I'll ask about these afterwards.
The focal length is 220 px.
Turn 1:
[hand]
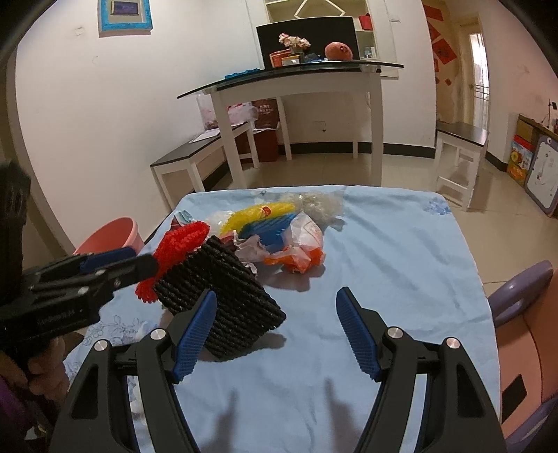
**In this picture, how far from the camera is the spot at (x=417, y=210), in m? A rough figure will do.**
0.3 metres

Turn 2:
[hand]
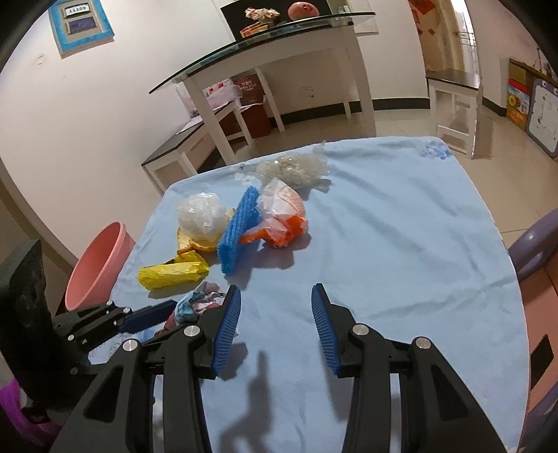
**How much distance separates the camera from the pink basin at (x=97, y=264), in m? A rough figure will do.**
0.4 metres

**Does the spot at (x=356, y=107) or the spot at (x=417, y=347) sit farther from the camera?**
the spot at (x=356, y=107)

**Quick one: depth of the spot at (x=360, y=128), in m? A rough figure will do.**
1.4 metres

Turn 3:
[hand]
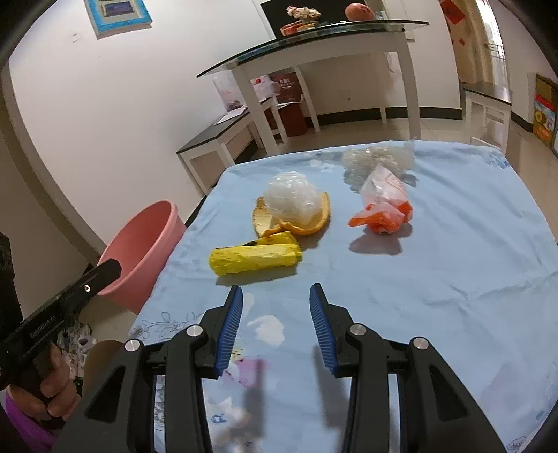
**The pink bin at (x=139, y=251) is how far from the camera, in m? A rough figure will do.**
0.4 metres

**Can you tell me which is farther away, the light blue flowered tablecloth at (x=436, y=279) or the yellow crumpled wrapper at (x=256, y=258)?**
the yellow crumpled wrapper

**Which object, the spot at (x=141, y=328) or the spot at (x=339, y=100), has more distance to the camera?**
the spot at (x=339, y=100)

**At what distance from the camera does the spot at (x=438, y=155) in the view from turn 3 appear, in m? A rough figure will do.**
0.2 metres

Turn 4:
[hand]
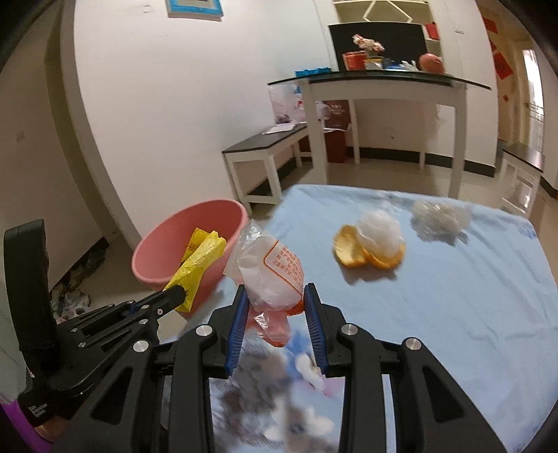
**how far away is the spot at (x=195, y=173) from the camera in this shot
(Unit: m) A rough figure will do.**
1.0 metres

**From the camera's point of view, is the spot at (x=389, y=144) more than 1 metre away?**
yes

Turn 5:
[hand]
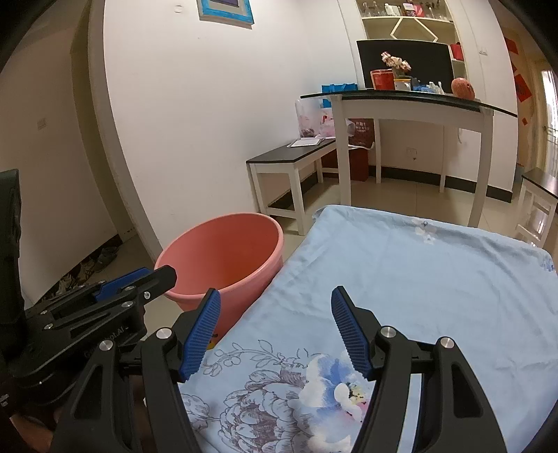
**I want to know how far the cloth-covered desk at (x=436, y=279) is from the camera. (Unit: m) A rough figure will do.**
0.2 metres

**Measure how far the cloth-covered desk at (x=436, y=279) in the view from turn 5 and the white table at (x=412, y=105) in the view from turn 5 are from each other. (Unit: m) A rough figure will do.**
0.6 metres

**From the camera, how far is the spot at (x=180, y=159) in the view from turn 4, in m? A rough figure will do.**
0.9 metres

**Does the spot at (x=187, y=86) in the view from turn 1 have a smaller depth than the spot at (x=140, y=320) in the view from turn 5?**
no

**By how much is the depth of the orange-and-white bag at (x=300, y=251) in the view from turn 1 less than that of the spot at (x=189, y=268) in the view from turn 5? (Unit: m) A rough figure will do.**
0.2 metres

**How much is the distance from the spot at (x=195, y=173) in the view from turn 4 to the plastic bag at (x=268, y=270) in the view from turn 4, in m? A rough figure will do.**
1.0 metres

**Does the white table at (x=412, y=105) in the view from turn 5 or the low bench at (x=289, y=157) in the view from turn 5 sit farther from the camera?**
the low bench

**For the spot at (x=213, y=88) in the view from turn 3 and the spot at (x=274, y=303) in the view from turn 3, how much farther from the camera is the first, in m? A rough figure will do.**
1.1 metres

